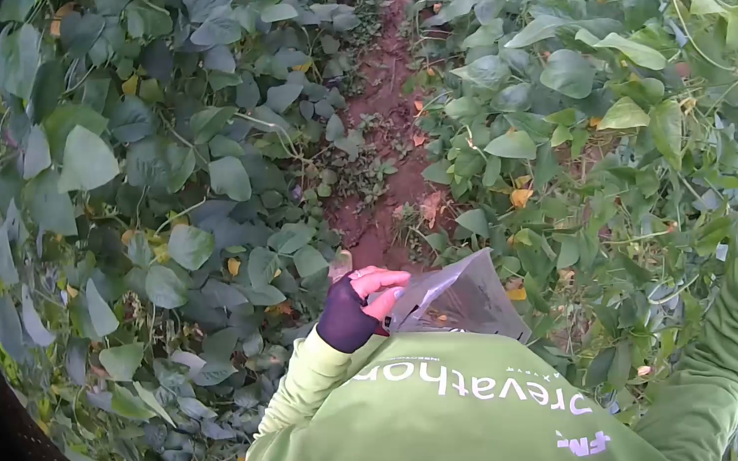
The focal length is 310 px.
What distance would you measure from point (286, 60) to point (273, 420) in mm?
1060

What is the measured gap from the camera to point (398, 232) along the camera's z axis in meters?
1.400

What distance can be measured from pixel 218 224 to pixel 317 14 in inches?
36.00

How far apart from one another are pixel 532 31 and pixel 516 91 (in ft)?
0.426

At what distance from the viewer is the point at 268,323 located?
1.032 metres

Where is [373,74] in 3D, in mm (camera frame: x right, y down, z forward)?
(-3, -887, 1578)

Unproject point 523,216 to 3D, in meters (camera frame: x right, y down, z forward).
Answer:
(0.412, -0.033, 0.743)

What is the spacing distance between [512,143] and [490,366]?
1.276 ft

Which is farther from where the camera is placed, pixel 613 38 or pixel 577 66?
pixel 577 66

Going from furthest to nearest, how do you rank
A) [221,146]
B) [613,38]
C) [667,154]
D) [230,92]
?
[230,92] > [221,146] > [667,154] > [613,38]

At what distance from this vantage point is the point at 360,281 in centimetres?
36.9

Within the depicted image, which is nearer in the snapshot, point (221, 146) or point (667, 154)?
point (667, 154)

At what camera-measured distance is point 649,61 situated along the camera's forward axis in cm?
17.4

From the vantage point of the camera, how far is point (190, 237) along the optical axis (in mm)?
421

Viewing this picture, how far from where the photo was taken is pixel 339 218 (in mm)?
1436

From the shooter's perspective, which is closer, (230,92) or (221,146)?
(221,146)

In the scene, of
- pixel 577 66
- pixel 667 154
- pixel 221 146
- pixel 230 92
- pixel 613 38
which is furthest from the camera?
pixel 230 92

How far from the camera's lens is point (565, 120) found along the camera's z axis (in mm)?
442

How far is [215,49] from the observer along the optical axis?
56.6cm

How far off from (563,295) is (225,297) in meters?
0.915

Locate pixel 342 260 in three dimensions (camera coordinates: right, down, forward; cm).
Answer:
(-10.9, 12.4, 125.4)

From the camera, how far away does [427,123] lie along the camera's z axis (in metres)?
1.112

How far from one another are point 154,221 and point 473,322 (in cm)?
85.5
